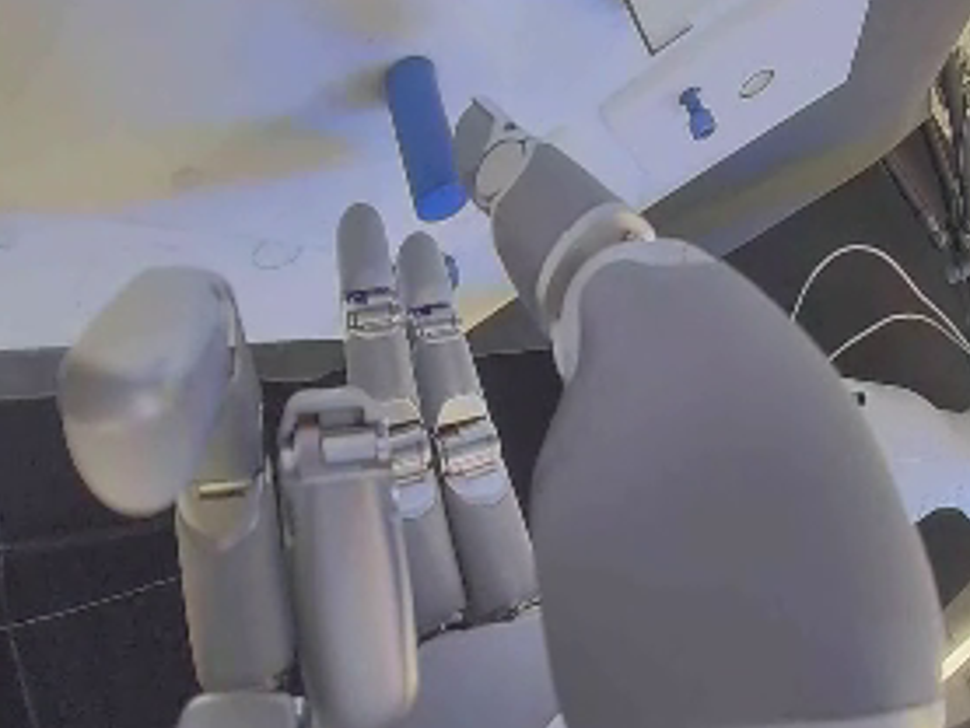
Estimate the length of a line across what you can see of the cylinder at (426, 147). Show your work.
Physical size: about 4.3 cm
Edge pixels: (405, 61), (444, 218)
Size in pixels = sqrt((444 - 405)^2 + (218 - 61)^2) = 162 px
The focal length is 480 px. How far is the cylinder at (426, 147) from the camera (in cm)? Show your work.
Depth = focal length * physical size / size in pixels = 480 * 4.3 / 162 = 12.7 cm
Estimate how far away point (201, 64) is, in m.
0.10
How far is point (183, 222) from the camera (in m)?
0.15
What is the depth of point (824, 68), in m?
0.27
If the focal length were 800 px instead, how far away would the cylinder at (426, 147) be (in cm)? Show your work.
Depth = focal length * physical size / size in pixels = 800 * 4.3 / 162 = 21.2 cm
